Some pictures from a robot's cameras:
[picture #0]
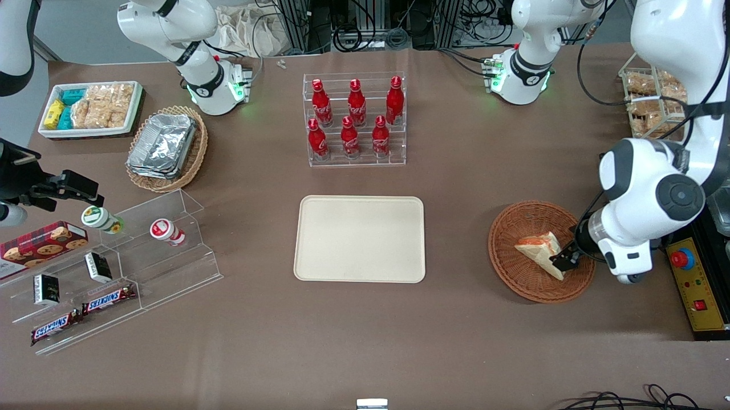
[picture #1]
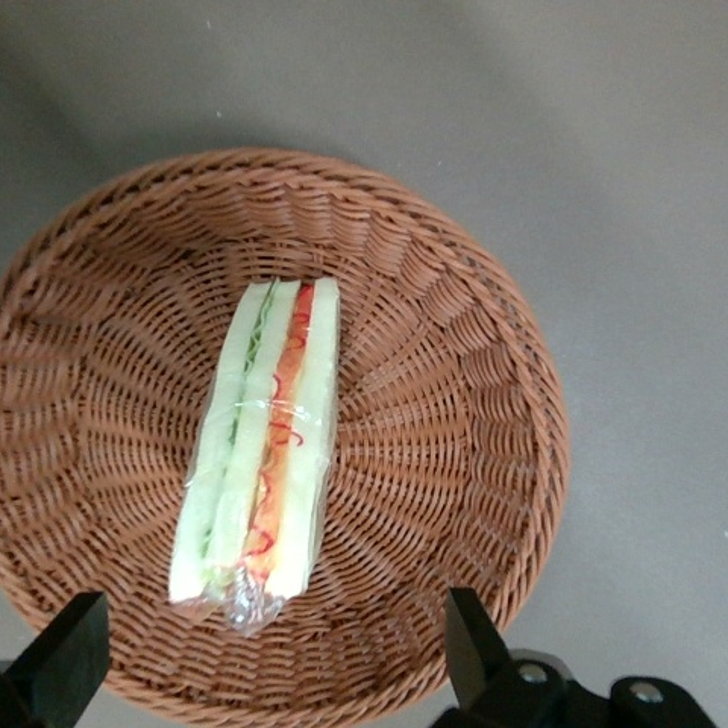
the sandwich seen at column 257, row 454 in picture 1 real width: 0.055 m.
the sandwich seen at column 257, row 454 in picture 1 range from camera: 0.229 m.
